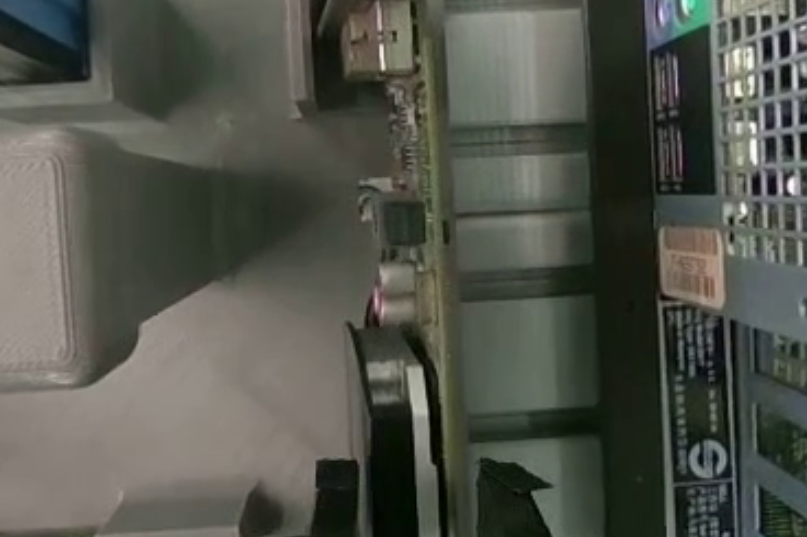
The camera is 23.2 centimeters above the tabletop.
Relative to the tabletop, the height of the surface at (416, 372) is 7.6 centimeters.
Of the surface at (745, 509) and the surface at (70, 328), the surface at (70, 328) is higher.
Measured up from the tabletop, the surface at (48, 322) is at 14.0 centimeters.
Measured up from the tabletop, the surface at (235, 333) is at 0.0 centimeters.
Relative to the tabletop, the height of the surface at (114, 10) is 3.8 centimeters.
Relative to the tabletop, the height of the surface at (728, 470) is 1.5 centimeters.
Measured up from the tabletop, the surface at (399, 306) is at 7.0 centimeters.
